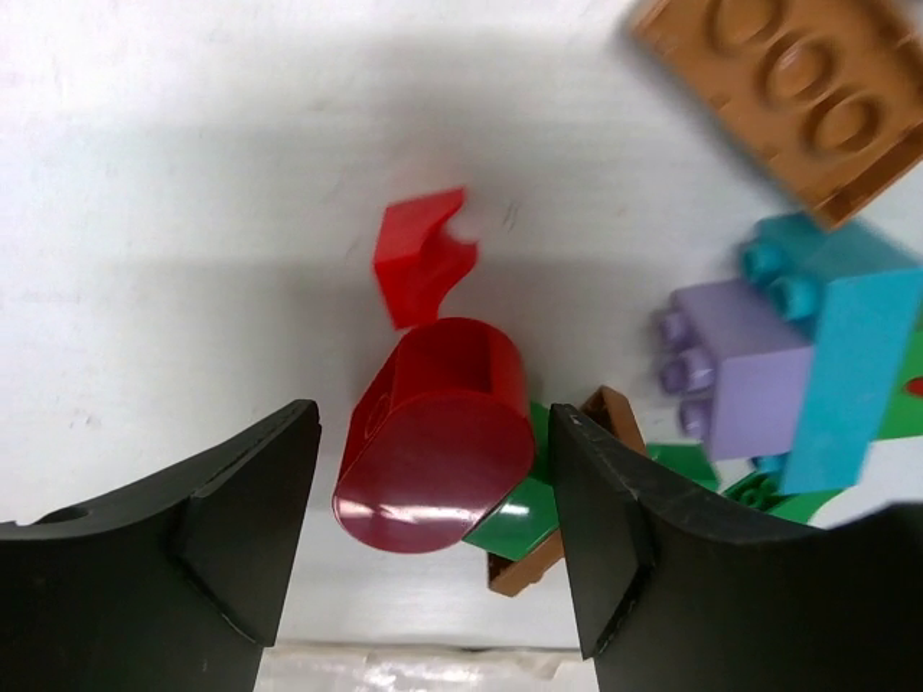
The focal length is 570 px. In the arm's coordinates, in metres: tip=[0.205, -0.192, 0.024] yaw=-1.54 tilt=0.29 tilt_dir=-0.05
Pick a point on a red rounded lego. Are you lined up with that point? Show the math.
Red rounded lego: at (433, 447)
Going straight down, the gripper lands at: (430, 415)
Error right in the picture ≈ 0.001 m
Error up in the picture ≈ 0.008 m (measured parallel to the ground, though from here the point appears below the landing spot)
Picture right, in the arm's axes = (cos(yaw), sin(yaw)) = (cos(-1.54), sin(-1.54)) = (0.031, -1.000)
Picture up, in the arm's axes = (-sin(yaw), cos(yaw)) = (1.000, 0.031)
Move = error right × picture right + error up × picture up = 0.001 × (0.031, -1.000) + 0.008 × (1.000, 0.031) = (0.008, -0.001) m
Target = tip + move = (0.205, -0.192) + (0.008, -0.001) = (0.213, -0.193) m
Distance to move = √(0.008² + (-0.001)²) = 0.008 m
Lined up (within 0.02 m)? 0.008 < 0.02, so yes
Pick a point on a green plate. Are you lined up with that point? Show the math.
Green plate: at (527, 503)
Going straight down, the gripper lands at: (430, 415)
Error right in the picture ≈ 0.025 m
Error up in the picture ≈ -0.016 m
Picture right, in the arm's axes = (cos(yaw), sin(yaw)) = (cos(-1.54), sin(-1.54)) = (0.031, -1.000)
Picture up, in the arm's axes = (-sin(yaw), cos(yaw)) = (1.000, 0.031)
Move = error right × picture right + error up × picture up = 0.025 × (0.031, -1.000) + (-0.016) × (1.000, 0.031) = (-0.015, -0.025) m
Target = tip + move = (0.205, -0.192) + (-0.015, -0.025) = (0.190, -0.217) m
Distance to move = √((-0.015)² + (-0.025)²) = 0.029 m
Lined up (within 0.02 m)? 0.029 ≥ 0.02, so no
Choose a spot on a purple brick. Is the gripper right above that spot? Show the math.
Purple brick: at (727, 362)
Going straight down, the gripper lands at: (430, 415)
Error right in the picture ≈ 0.066 m
Error up in the picture ≈ 0.027 m
Picture right, in the arm's axes = (cos(yaw), sin(yaw)) = (cos(-1.54), sin(-1.54)) = (0.031, -1.000)
Picture up, in the arm's axes = (-sin(yaw), cos(yaw)) = (1.000, 0.031)
Move = error right × picture right + error up × picture up = 0.066 × (0.031, -1.000) + 0.027 × (1.000, 0.031) = (0.029, -0.065) m
Target = tip + move = (0.205, -0.192) + (0.029, -0.065) = (0.234, -0.257) m
Distance to move = √(0.029² + (-0.065)²) = 0.071 m
Lined up (within 0.02 m)? 0.071 ≥ 0.02, so no
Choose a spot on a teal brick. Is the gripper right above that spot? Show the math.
Teal brick: at (850, 346)
Going straight down, the gripper lands at: (430, 415)
Error right in the picture ≈ 0.090 m
Error up in the picture ≈ 0.031 m
Picture right, in the arm's axes = (cos(yaw), sin(yaw)) = (cos(-1.54), sin(-1.54)) = (0.031, -1.000)
Picture up, in the arm's axes = (-sin(yaw), cos(yaw)) = (1.000, 0.031)
Move = error right × picture right + error up × picture up = 0.090 × (0.031, -1.000) + 0.031 × (1.000, 0.031) = (0.034, -0.089) m
Target = tip + move = (0.205, -0.192) + (0.034, -0.089) = (0.239, -0.281) m
Distance to move = √(0.034² + (-0.089)²) = 0.095 m
Lined up (within 0.02 m)? 0.095 ≥ 0.02, so no
